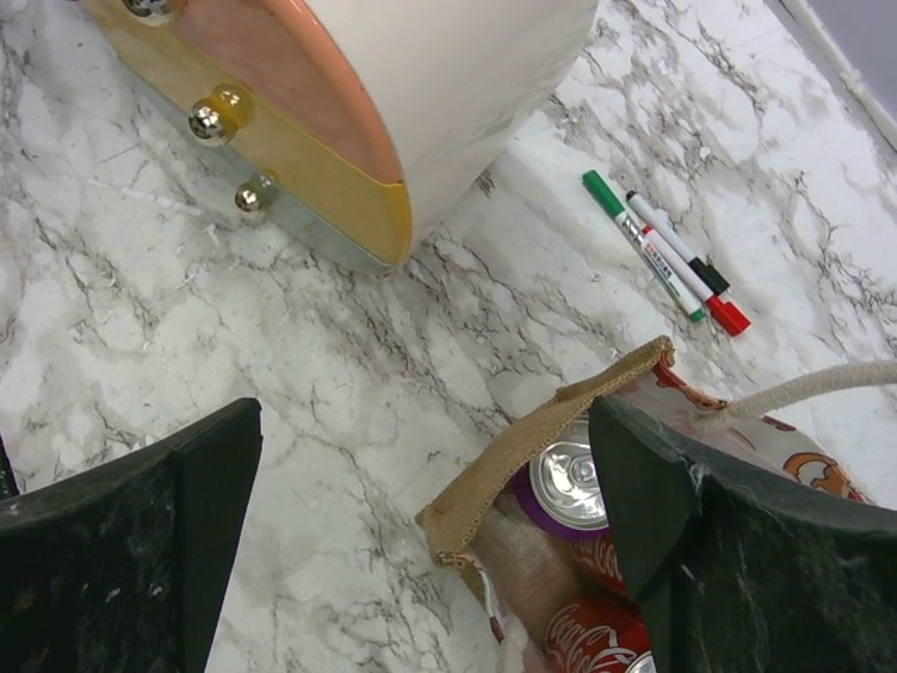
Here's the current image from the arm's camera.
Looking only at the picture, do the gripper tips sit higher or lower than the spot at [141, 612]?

higher

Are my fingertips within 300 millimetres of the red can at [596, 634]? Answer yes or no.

yes

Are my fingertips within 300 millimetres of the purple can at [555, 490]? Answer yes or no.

yes

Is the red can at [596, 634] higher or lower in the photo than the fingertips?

lower

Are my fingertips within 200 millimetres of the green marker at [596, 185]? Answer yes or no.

no

